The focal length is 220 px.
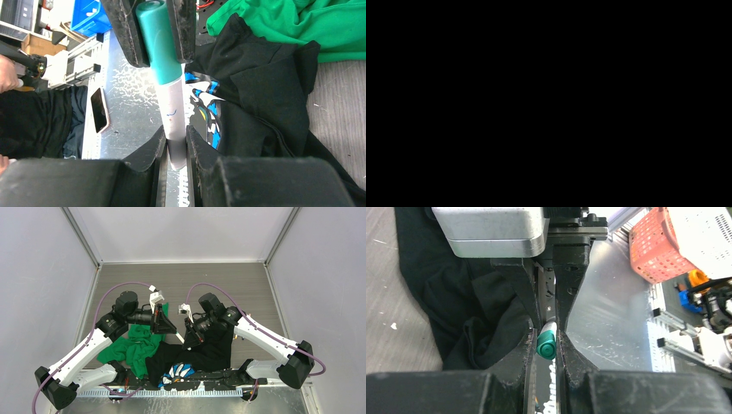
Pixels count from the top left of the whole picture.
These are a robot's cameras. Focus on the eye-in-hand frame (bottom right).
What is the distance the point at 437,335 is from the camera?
360 millimetres

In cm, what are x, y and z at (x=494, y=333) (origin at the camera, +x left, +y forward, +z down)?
(9.0, 35.9, 3.8)

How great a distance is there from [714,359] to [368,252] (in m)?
1.045

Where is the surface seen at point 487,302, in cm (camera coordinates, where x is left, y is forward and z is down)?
(10.7, 37.9, -1.4)

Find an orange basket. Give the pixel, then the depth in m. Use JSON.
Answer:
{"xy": [663, 247], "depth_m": 0.682}

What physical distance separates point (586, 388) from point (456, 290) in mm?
397

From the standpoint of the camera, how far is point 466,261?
0.424m

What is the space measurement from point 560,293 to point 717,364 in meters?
0.894

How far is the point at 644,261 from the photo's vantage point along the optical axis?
0.747m

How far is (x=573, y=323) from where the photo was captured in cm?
54.7

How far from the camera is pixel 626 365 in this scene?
0.600m

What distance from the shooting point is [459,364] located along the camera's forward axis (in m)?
0.325

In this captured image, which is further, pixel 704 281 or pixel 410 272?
pixel 704 281

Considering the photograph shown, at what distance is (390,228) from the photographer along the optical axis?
38.6cm

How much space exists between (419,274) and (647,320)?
0.672 meters

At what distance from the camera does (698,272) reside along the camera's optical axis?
326.0 cm

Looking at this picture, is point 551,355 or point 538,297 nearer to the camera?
point 551,355

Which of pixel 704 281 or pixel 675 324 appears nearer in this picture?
pixel 675 324
